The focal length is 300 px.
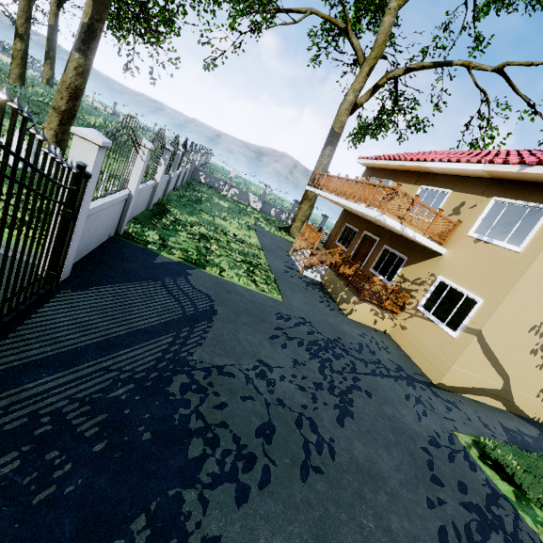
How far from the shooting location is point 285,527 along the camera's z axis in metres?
3.18

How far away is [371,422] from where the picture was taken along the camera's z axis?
224 inches

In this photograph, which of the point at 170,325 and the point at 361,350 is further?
the point at 361,350

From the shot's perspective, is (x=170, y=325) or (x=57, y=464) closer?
(x=57, y=464)

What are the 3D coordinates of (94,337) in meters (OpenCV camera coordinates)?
(-2.61, 0.98, 4.50)

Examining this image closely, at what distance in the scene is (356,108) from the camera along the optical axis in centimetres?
2067

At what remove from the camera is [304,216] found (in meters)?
22.7

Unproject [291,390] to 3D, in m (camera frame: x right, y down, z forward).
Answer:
(0.37, 2.20, 5.49)

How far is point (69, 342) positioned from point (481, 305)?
395 inches

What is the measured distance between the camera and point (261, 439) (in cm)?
412

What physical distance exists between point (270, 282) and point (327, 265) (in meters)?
4.86

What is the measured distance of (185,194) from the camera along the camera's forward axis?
1797 cm

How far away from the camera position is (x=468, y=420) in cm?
779

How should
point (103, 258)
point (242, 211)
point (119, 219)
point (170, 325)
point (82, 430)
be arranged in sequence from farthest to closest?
point (242, 211), point (119, 219), point (103, 258), point (170, 325), point (82, 430)

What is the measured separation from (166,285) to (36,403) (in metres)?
3.88

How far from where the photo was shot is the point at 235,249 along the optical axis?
12274mm

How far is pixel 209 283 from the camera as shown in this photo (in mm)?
8181

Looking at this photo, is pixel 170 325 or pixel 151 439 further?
pixel 170 325

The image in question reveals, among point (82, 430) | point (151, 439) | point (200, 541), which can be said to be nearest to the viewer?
point (200, 541)

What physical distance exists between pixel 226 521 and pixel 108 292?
4327mm

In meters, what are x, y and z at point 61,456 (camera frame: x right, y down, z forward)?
(-2.00, 1.78, 2.89)

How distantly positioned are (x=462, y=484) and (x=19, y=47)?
1355 inches

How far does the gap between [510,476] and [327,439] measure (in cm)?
487
